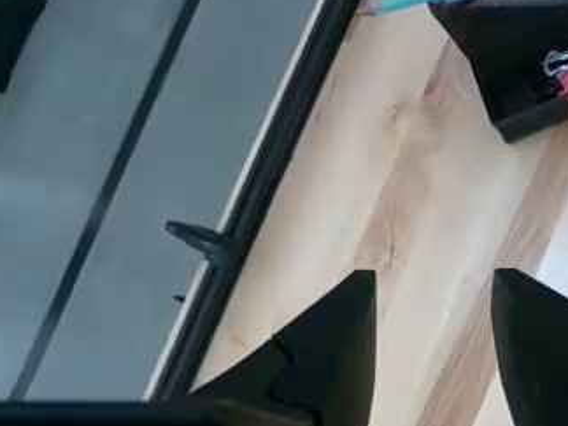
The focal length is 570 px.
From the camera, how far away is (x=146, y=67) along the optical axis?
208.5 centimetres

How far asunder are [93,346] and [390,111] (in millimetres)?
1710

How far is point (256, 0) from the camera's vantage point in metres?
1.83

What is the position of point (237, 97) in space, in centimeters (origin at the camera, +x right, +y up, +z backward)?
(-13.4, 35.7, -179.1)

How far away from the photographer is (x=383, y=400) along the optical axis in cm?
39.1

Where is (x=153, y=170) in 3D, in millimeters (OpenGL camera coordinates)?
(-411, 138, -1944)

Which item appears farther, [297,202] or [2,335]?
[2,335]

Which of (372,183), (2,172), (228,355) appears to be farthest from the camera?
(2,172)

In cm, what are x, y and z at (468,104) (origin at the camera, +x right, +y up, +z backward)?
(13.6, 8.0, -39.9)

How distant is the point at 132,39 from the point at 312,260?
6.321 feet

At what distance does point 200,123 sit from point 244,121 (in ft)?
0.59

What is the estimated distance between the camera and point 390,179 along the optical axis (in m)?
0.42

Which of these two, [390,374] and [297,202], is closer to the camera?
[390,374]

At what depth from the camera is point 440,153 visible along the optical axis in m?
0.40

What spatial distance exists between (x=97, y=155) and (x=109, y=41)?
0.45m

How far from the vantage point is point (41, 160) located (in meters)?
2.33

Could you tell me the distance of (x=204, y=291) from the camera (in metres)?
0.49

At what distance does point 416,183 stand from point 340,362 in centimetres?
35.6

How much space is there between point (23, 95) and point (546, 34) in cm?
249.8

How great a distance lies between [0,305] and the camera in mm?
2275

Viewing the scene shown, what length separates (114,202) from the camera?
2024mm

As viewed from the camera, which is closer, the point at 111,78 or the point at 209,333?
the point at 209,333

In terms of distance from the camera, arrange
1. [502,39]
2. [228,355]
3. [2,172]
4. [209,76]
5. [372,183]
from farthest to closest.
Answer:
[2,172], [209,76], [228,355], [372,183], [502,39]
